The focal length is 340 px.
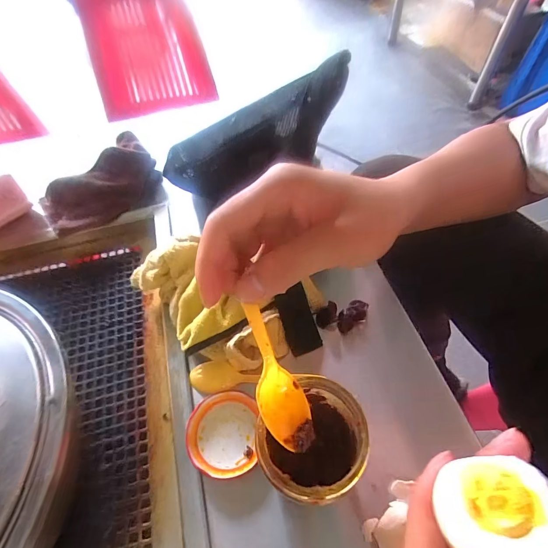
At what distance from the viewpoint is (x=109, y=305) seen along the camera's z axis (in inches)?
16.32

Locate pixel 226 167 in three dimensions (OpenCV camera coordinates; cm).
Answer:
(-6.4, -14.3, 45.4)

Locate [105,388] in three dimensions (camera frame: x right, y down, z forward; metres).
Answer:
(-0.178, 0.121, 0.357)

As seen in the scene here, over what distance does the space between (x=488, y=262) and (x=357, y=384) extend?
0.25 m

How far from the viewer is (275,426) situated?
201 mm

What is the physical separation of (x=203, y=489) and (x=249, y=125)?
0.39m

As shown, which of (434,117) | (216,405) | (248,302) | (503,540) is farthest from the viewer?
(434,117)

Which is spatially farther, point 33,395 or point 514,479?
point 33,395

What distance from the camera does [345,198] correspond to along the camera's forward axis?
0.21 metres

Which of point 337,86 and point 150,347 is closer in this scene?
point 150,347

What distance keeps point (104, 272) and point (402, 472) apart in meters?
0.48

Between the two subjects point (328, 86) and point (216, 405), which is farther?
point (328, 86)

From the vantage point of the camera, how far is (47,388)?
242 mm

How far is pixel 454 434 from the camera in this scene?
468mm

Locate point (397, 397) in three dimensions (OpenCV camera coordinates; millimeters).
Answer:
(181, 181, 497)

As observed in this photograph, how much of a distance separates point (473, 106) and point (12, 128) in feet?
5.07

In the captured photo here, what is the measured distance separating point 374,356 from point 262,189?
39.1cm

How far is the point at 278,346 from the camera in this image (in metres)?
0.34

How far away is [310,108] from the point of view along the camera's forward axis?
0.44 metres

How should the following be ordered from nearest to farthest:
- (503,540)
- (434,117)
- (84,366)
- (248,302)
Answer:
(503,540) → (248,302) → (84,366) → (434,117)

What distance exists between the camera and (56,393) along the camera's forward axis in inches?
9.48

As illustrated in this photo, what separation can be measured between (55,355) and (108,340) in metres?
0.13

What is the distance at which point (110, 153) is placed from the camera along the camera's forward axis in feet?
1.55
